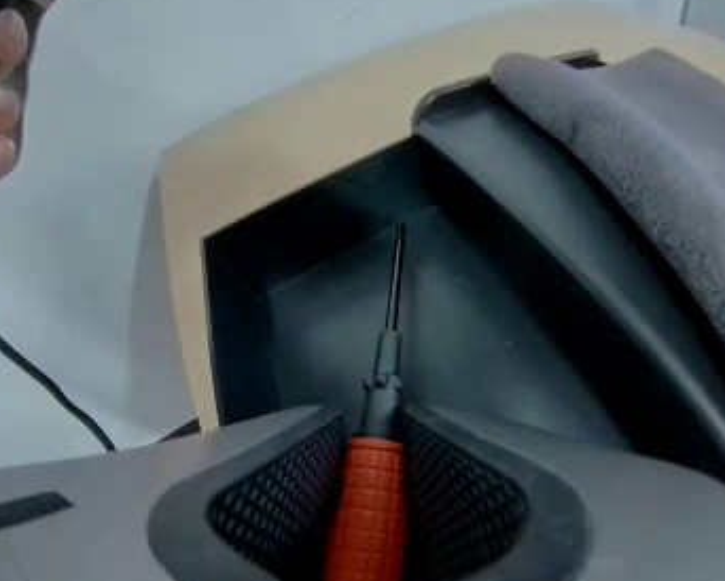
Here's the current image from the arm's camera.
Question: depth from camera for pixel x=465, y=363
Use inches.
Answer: 5.9 in

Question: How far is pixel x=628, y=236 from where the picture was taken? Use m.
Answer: 0.099 m

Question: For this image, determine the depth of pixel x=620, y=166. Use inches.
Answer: 3.9 in

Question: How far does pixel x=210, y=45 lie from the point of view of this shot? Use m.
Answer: 0.341 m

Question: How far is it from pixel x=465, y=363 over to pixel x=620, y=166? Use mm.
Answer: 111 mm

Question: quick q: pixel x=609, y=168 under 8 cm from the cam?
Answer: No

